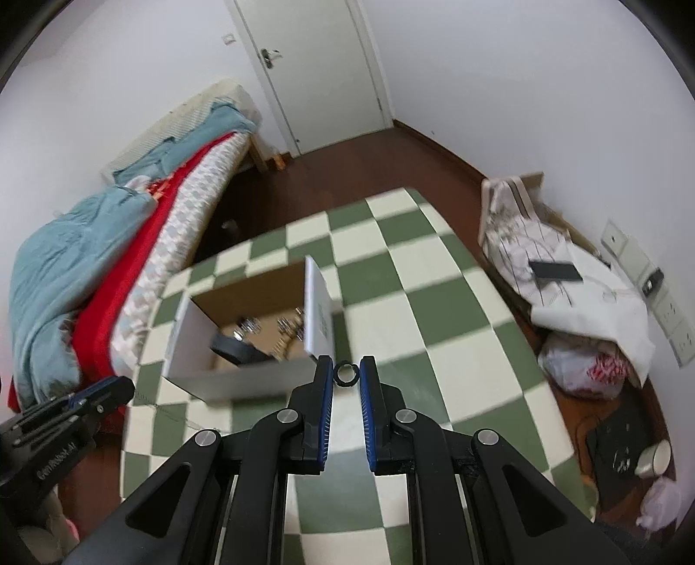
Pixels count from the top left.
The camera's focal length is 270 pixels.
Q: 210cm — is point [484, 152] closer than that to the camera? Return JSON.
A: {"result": true}
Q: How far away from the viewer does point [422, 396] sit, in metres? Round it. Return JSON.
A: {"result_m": 0.23}
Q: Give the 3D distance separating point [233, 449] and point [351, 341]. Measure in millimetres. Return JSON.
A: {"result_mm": 232}
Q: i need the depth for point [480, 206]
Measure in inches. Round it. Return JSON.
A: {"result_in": 42}
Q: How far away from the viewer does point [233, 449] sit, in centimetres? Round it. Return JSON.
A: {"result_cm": 6}
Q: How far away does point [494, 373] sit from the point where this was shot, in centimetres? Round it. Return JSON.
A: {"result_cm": 22}
